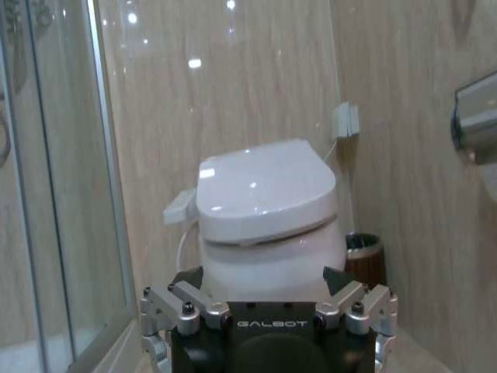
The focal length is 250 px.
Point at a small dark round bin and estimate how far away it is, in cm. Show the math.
Pixel: (364, 256)
Edges: (362, 233), (366, 283)
Size in pixels = √((366 − 362)² + (283 − 233)²) = 50 px
Physical size ≈ 19.3 cm
Depth = focal length × physical size / size in pixels = 250 × 19.3 / 50 = 96.5 cm
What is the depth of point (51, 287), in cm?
72.4
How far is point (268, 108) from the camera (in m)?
1.21
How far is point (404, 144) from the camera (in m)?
0.83
